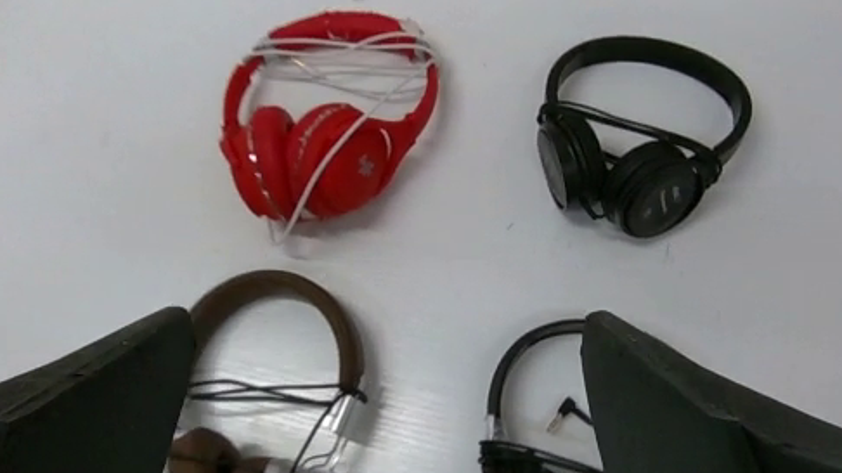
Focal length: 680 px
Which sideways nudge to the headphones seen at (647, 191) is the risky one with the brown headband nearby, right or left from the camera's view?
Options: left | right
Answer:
left
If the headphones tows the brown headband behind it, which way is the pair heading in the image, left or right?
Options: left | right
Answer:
right
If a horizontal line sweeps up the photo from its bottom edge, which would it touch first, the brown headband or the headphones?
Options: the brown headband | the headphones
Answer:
the brown headband
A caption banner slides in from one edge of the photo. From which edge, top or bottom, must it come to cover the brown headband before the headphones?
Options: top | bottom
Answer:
bottom
